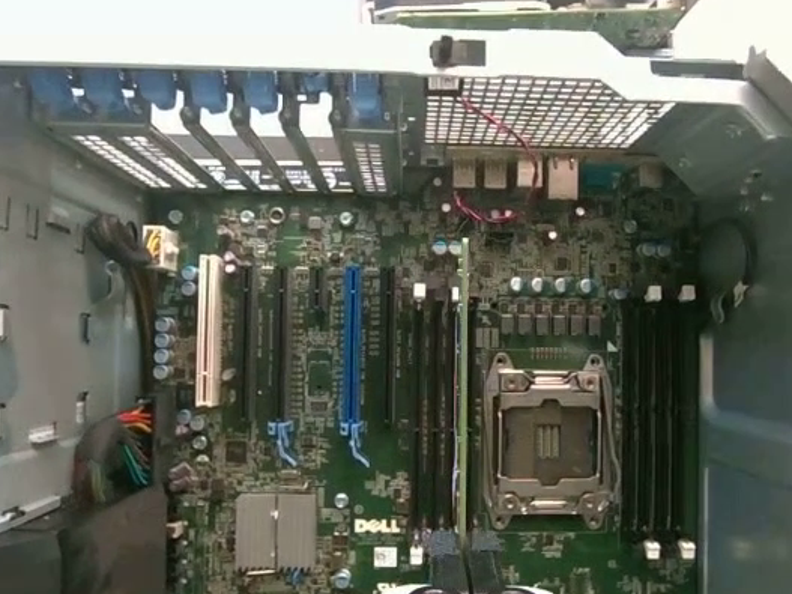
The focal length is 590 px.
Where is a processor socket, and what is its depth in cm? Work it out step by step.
Position in the image: (550, 465)
Edge pixels: (550, 372), (550, 515)
Span in pixels = 515 - 372 = 143 px
Real span: about 8.3 cm
Distance from the camera = focal length * real span / span in pixels = 590 * 8.3 / 143 = 34.2 cm
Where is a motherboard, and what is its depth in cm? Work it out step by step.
Position in the image: (405, 369)
Edge pixels: (178, 423), (695, 393)
Span in pixels = sqrt((695 - 178)^2 + (423 - 393)^2) = 518 px
Real span: about 30.4 cm
Distance from the camera = focal length * real span / span in pixels = 590 * 30.4 / 518 = 34.6 cm
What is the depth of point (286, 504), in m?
0.337
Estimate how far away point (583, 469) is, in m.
0.348
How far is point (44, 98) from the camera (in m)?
0.233
